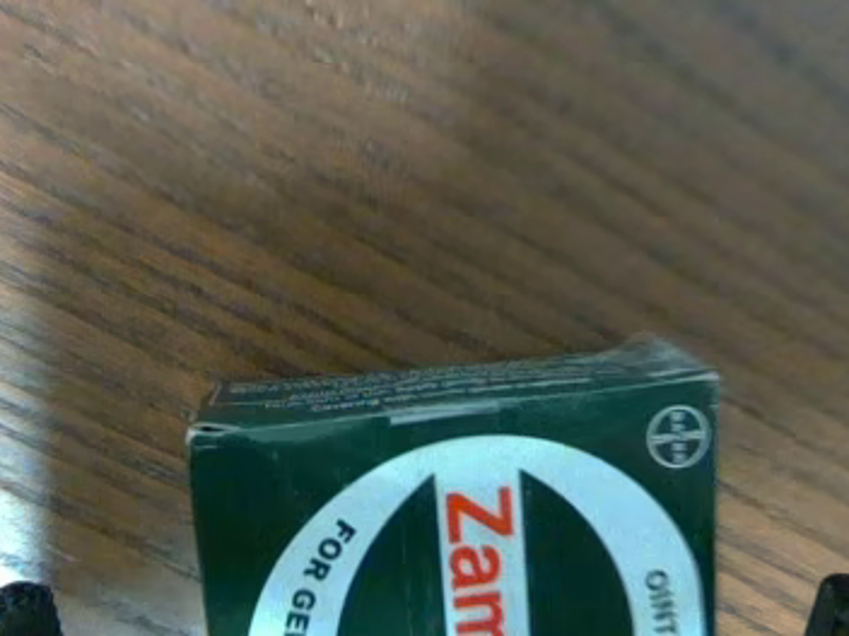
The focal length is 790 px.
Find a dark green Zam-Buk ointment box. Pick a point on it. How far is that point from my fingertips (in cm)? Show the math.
Where the fingertips would meet: pixel (409, 620), depth ≈ 9.5 cm
Dark green Zam-Buk ointment box: pixel (454, 514), depth ≈ 8.9 cm
Ahead = object depth - fingertip depth = 8.9 - 9.5 = -0.6 cm
Right of the fingertips ≈ 0.5 cm
Down from the fingertips ≈ -1.4 cm
Straight-line distance = √(ahead² + right² + down²) = √((-0.6)² + 0.5² + (-1.4)²) = 1.6 cm
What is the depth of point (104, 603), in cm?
11.3
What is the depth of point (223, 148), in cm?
10.8
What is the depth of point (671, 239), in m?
0.117
